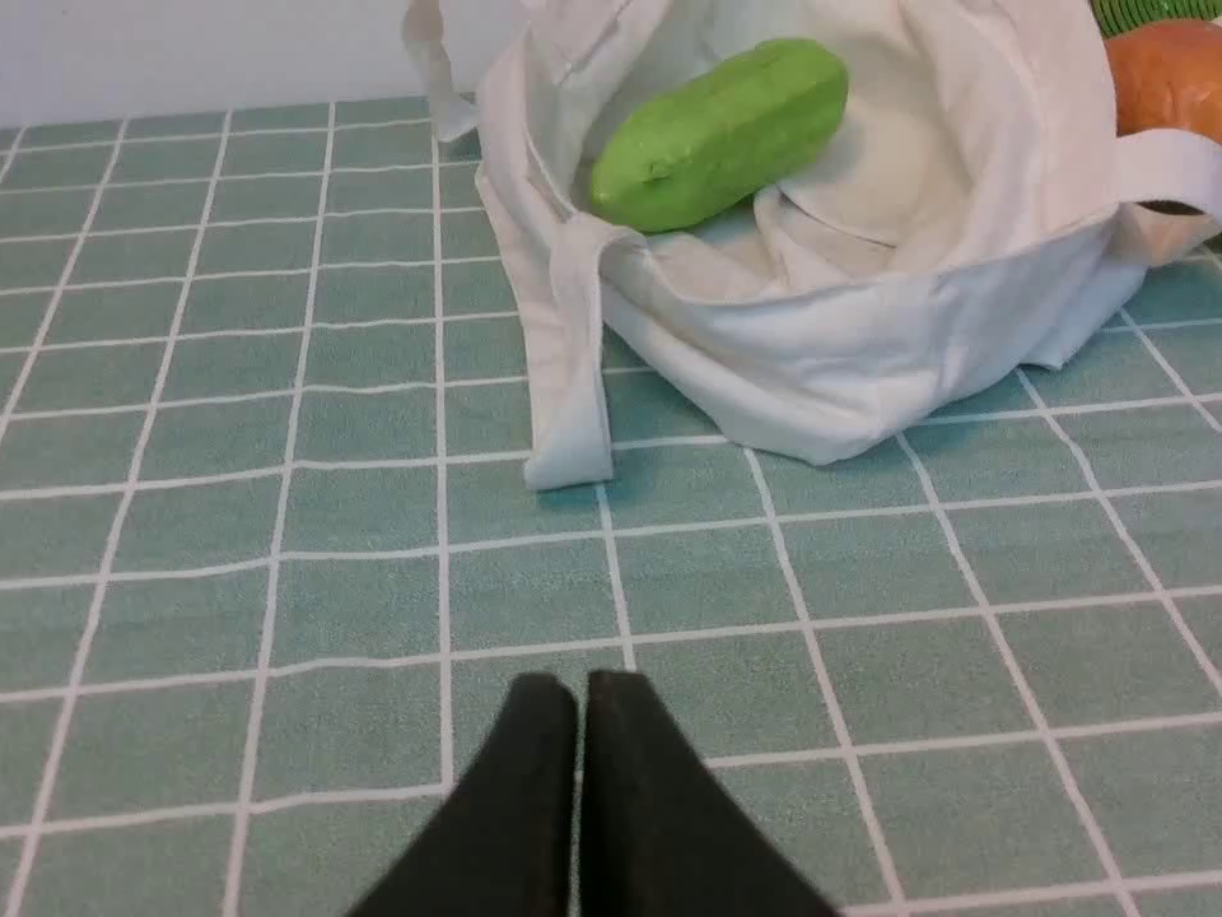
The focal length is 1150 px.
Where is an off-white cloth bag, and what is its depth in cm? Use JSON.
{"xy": [791, 322], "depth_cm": 31.8}
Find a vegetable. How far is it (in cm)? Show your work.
Position in the image: (740, 125)
Opposite edges: (689, 82), (749, 195)
Span in the image = sqrt((749 - 689)^2 + (195 - 82)^2) = 128 px
Physical span ≈ 4.8 cm
Distance = focal length * physical span / span in the image = 1150 * 4.8 / 128 = 43.1 cm
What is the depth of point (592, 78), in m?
0.43
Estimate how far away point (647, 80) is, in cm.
45.9
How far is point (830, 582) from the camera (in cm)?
31.6
